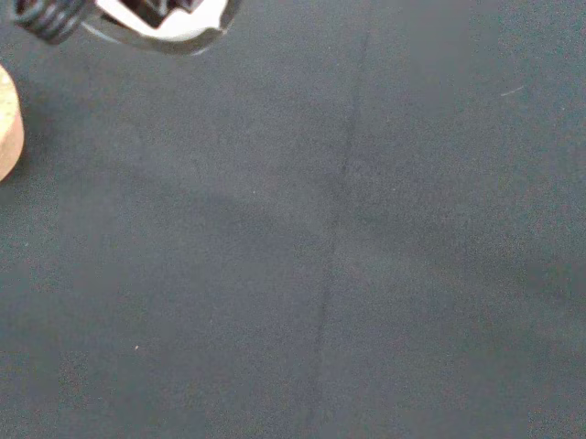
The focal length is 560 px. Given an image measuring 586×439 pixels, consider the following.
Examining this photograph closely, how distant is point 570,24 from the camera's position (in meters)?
0.52

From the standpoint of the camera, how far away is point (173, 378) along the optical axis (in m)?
0.27

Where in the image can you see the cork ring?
[8,124]

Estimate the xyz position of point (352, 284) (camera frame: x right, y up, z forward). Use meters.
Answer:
(0.033, -0.037, 0.320)

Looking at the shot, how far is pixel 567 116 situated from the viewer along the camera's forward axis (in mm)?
451

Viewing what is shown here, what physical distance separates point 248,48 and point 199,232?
14.5 centimetres

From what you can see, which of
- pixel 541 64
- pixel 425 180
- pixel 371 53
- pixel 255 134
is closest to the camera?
pixel 255 134

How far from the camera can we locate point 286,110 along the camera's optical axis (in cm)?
36.3

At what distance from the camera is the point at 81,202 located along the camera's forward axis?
11.48 inches

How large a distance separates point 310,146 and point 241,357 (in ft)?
0.47

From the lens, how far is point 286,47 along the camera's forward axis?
0.39m

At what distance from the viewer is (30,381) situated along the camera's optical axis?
24.7 cm

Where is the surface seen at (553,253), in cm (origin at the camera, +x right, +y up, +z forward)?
(17.4, -2.3, 38.0)

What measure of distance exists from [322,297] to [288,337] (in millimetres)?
31

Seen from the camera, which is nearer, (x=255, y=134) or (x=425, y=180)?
(x=255, y=134)

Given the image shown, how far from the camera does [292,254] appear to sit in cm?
31.7

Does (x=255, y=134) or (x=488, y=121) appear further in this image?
(x=488, y=121)

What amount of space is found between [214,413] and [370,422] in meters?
0.08
